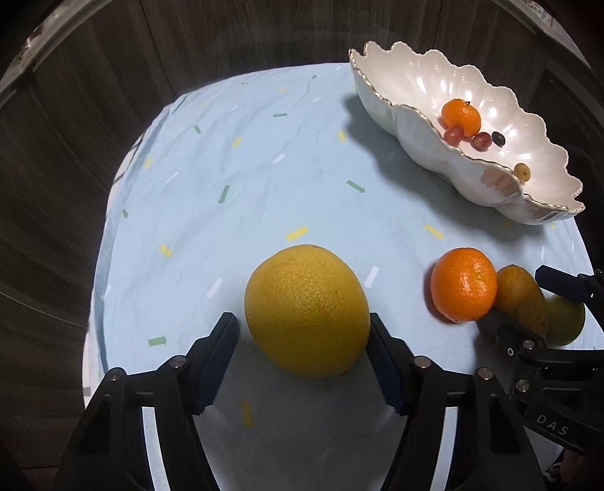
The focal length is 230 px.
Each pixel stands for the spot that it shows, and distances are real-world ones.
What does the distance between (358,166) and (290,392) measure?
0.166 meters

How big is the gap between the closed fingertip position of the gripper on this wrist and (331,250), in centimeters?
4.5

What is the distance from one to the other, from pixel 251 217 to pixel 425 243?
0.120 meters

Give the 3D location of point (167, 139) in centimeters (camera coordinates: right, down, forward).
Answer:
(-14.3, -12.7, 19.8)

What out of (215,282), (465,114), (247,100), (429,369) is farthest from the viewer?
(247,100)

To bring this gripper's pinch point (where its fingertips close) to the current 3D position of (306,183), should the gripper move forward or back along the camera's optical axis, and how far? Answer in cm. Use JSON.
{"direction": "forward", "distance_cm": 3.4}

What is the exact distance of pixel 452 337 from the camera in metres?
0.115

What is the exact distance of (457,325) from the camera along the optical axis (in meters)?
0.117

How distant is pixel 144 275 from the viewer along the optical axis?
13.6 centimetres

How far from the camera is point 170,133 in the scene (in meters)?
0.202

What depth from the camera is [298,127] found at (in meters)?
0.194

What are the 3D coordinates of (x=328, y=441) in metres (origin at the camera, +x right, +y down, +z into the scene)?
(0.016, 0.100, 0.095)

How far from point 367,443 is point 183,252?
6.46 inches

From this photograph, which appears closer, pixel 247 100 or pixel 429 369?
pixel 429 369

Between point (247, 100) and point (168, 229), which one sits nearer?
point (168, 229)

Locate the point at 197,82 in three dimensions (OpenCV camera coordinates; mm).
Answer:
(-218, -372, 356)

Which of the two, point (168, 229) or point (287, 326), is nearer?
point (287, 326)

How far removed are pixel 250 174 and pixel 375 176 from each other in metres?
0.098

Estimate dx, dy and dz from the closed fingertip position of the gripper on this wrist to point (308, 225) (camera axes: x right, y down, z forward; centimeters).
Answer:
(0.6, -5.5, 1.9)

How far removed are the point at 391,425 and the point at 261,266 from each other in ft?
0.367

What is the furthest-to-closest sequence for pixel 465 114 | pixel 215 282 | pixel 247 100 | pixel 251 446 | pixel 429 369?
pixel 247 100
pixel 465 114
pixel 215 282
pixel 251 446
pixel 429 369

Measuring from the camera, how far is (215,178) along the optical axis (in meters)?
0.168

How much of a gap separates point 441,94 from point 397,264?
0.265 meters

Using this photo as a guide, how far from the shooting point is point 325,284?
3.27 inches

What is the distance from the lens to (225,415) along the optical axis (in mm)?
102

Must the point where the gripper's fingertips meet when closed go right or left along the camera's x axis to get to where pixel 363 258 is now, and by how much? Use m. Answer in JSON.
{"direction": "right", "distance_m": 0.040}

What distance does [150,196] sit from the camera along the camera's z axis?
0.538 feet
